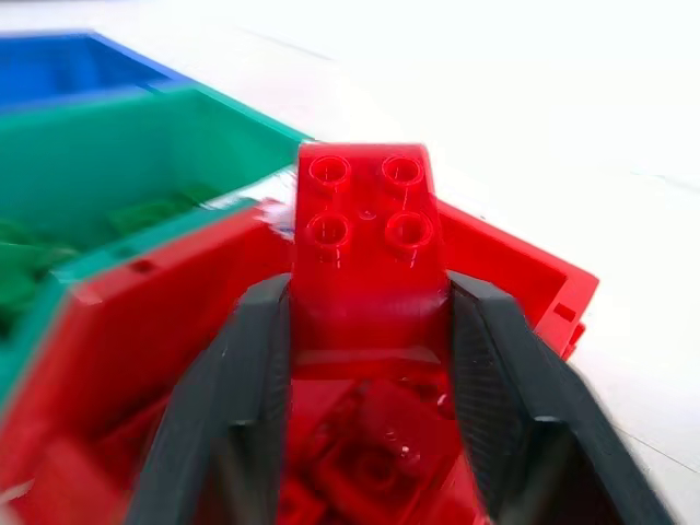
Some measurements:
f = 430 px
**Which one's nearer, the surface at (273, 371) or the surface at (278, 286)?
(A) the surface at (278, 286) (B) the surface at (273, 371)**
(B) the surface at (273, 371)

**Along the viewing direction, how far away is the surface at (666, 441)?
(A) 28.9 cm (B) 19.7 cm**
(B) 19.7 cm

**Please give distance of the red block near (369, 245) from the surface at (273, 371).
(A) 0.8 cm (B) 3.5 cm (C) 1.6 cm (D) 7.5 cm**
(B) 3.5 cm

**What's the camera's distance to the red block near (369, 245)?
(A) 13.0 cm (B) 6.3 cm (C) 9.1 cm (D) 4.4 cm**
(C) 9.1 cm

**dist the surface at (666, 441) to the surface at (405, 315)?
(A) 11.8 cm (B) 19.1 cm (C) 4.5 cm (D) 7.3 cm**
(B) 19.1 cm

